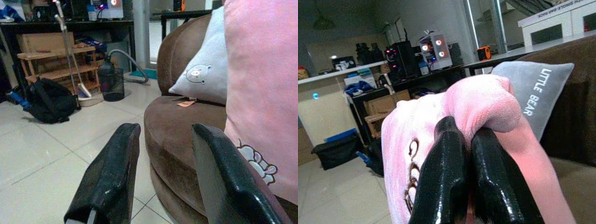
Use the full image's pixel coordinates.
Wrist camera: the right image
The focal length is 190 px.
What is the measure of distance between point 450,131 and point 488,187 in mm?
25

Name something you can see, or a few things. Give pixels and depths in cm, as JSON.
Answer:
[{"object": "pink fabric", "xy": [484, 106], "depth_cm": 7.9}]

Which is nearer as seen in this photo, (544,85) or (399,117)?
(399,117)

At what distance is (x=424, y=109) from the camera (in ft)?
0.49

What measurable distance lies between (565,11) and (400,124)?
1438 millimetres

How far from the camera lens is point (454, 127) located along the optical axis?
8.3 cm

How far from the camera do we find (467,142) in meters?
0.08

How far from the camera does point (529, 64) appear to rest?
0.57 m

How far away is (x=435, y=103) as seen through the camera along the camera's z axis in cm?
14.0

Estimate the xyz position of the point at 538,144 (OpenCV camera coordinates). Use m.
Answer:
(0.059, 0.022, 0.122)

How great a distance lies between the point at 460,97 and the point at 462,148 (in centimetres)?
3.2

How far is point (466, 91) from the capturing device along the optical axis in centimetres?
9.3

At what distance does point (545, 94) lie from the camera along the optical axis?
525 millimetres

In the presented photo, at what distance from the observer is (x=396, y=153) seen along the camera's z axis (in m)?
0.17

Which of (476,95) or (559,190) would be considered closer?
(476,95)

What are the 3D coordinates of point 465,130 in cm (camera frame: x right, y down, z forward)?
(0.7, 0.8, 8.0)

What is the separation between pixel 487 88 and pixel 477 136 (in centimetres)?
2.4

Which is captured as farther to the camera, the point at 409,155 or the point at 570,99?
the point at 570,99
